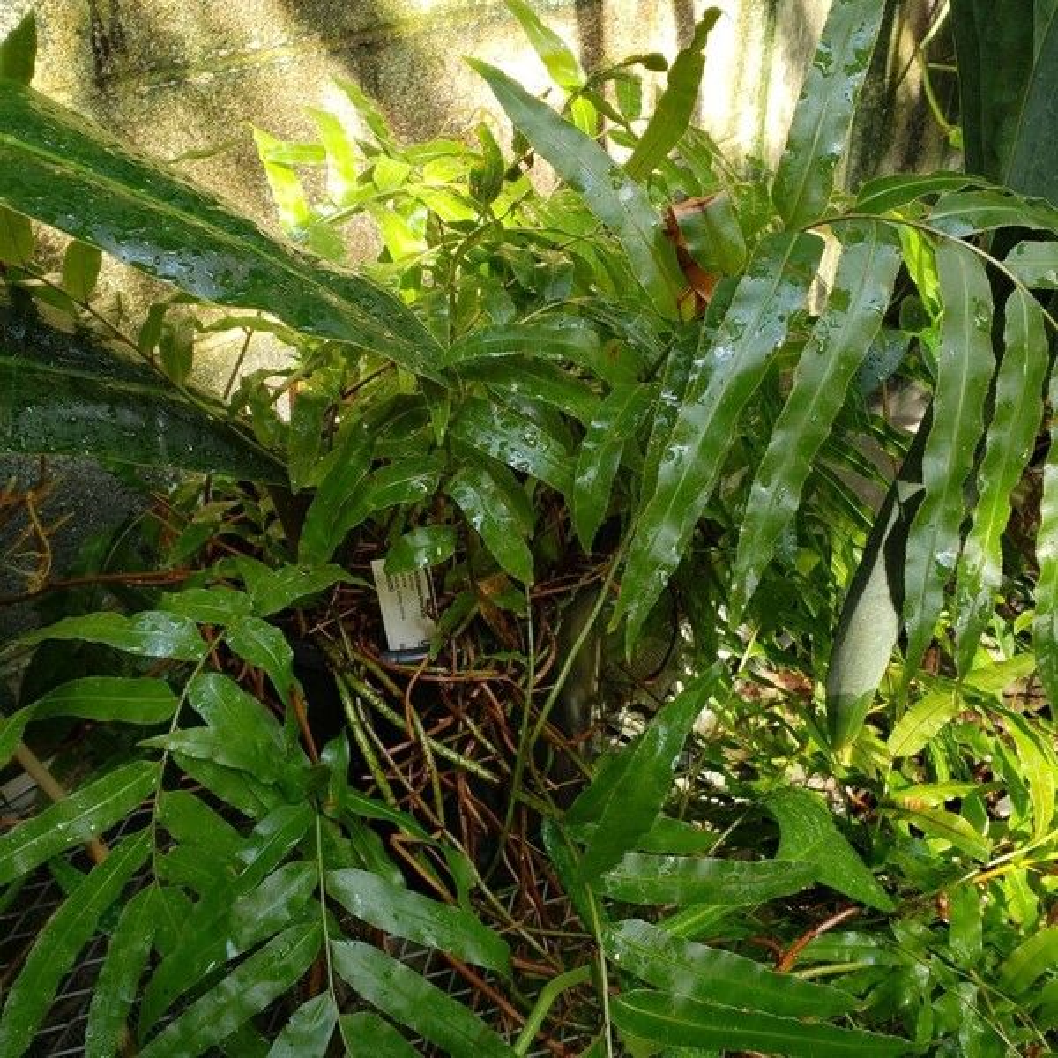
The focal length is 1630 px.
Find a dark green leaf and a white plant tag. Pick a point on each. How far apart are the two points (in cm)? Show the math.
Dark green leaf: pixel (947, 439), depth ≈ 86.3 cm
White plant tag: pixel (406, 607), depth ≈ 108.3 cm
Gap in the image plane ≈ 31.9 cm
Depth gap = 108.3 − 86.3 = 22.0 cm
Distance = √(gap in the image plane² + depth gap²) = √(31.9² + 22.0²) = 38.8 cm
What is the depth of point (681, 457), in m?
0.85
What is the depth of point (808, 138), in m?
0.89
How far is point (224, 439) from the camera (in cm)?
100.7
